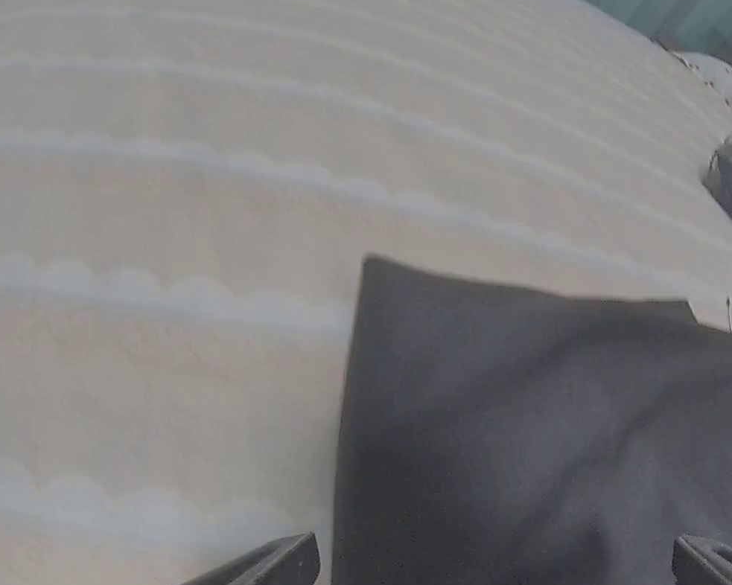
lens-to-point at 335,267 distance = 16.7 cm
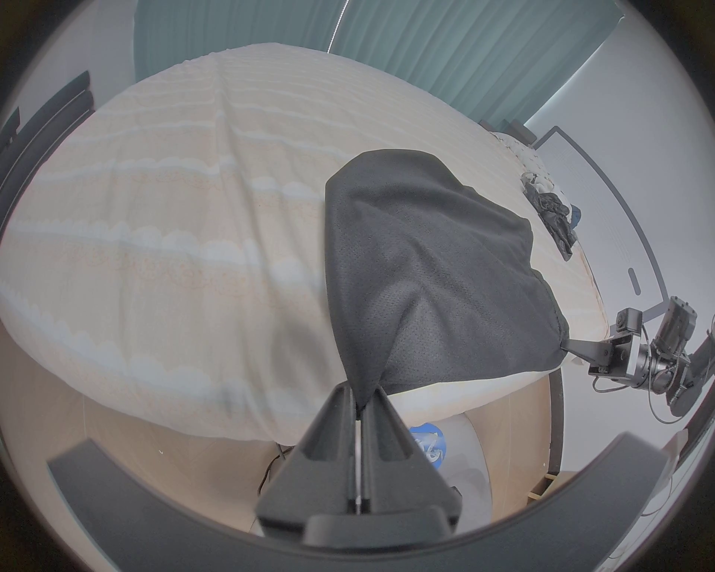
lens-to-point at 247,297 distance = 9.8 cm
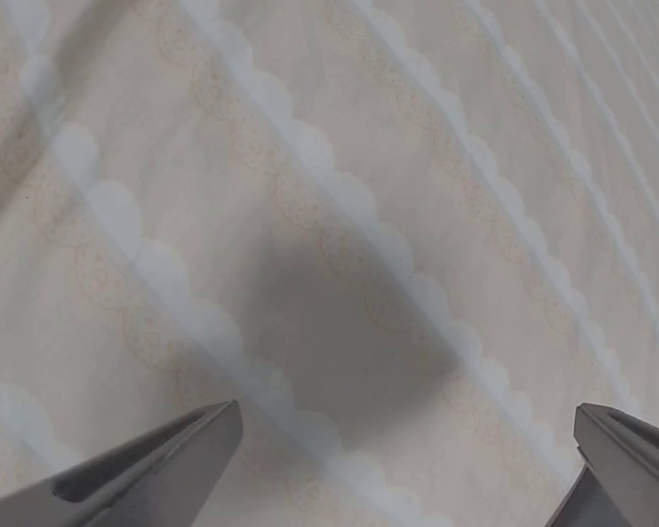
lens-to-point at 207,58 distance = 14.1 cm
